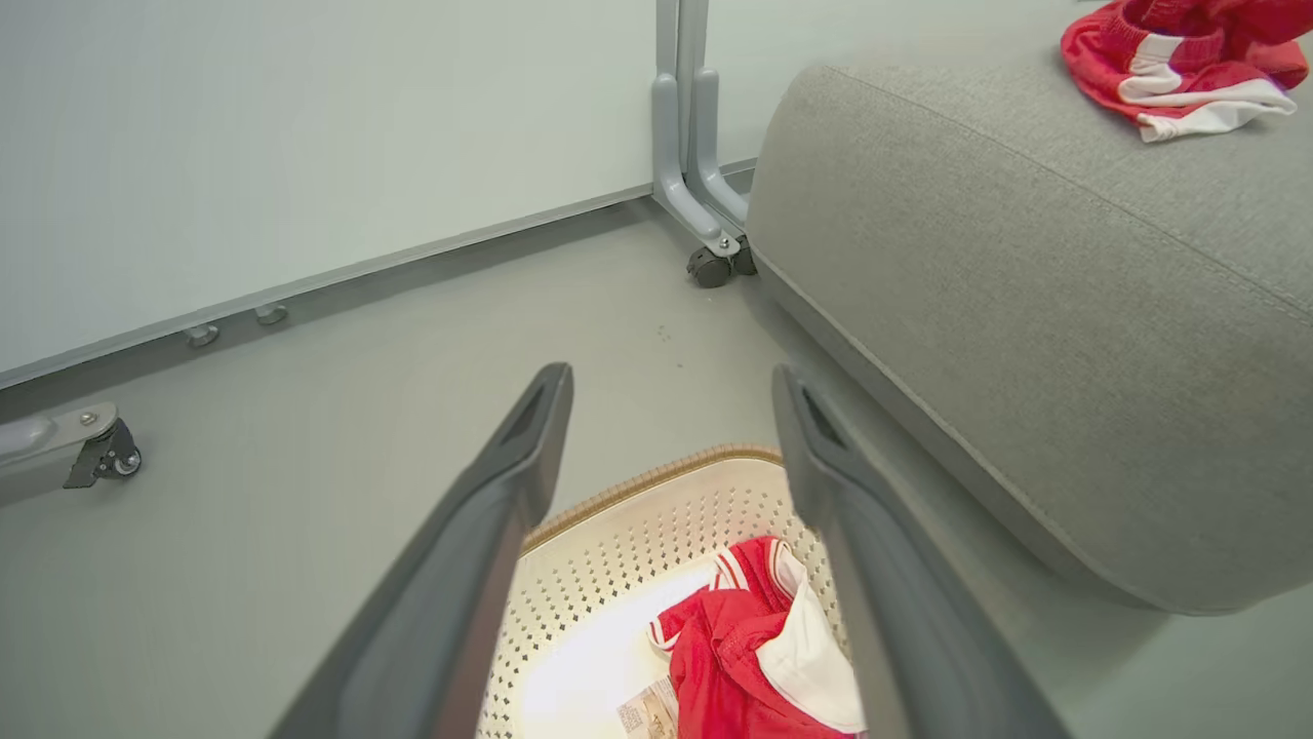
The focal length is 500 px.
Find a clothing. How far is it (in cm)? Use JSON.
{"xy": [763, 684], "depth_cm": 34.3}
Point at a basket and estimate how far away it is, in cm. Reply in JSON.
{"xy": [618, 557], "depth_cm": 40.5}
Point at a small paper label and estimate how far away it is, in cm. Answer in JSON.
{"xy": [649, 711], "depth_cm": 39.1}
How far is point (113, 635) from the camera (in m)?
0.42
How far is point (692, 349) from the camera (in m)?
0.66
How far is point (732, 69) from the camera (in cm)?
73.8
